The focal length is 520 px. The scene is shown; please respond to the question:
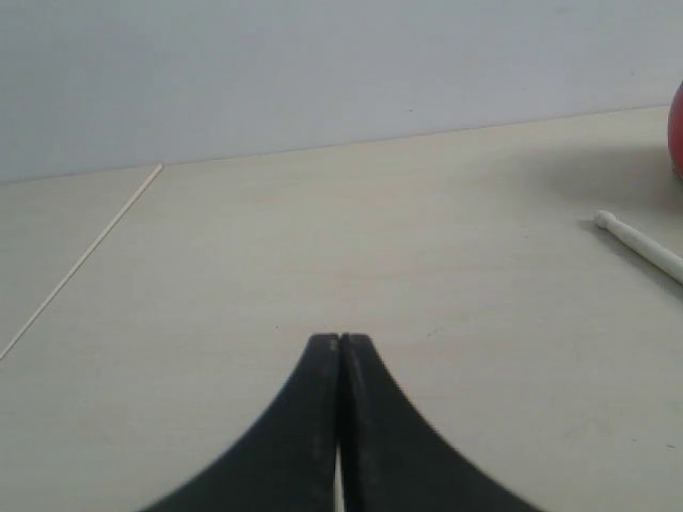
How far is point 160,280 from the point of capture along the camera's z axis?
1.619 ft

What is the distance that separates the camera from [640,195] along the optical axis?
47.5 cm

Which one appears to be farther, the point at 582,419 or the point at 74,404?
the point at 74,404

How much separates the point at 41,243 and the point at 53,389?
25.5 centimetres

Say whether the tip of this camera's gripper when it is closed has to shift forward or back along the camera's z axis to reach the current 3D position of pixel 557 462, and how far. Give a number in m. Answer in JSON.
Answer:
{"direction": "forward", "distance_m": 0.165}

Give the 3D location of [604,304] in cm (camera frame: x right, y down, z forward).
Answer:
(18.6, 5.1, 37.3)

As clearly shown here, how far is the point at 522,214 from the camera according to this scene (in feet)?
1.576

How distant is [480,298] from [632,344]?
0.335 ft

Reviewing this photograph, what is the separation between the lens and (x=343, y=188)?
22.93 inches

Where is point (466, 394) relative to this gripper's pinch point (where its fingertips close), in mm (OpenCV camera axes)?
(78, 69, 210)

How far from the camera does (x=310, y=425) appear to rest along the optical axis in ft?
0.258

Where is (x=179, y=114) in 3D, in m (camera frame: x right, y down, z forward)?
(-0.206, -0.152, 0.677)

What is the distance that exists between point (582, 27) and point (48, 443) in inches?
24.60

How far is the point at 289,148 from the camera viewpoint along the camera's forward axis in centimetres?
69.2

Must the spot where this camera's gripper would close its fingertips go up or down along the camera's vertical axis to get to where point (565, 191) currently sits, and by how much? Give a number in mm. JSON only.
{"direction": "up", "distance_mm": 71}

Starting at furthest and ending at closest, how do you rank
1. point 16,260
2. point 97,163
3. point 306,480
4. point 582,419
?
point 97,163 > point 16,260 > point 582,419 > point 306,480

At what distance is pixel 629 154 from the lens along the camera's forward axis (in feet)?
1.766

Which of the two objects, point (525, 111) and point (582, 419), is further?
point (525, 111)

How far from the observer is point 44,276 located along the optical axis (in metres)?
0.533

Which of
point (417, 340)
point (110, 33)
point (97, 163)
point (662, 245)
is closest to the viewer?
point (417, 340)

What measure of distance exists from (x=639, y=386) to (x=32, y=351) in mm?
448

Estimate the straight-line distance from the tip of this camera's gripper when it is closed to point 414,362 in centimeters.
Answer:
25.0

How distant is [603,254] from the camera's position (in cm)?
41.7

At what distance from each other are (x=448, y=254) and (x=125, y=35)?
460 mm

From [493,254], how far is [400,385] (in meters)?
0.155

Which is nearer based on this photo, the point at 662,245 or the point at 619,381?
the point at 619,381

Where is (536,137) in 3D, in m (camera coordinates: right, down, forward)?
(0.225, -0.110, 0.606)
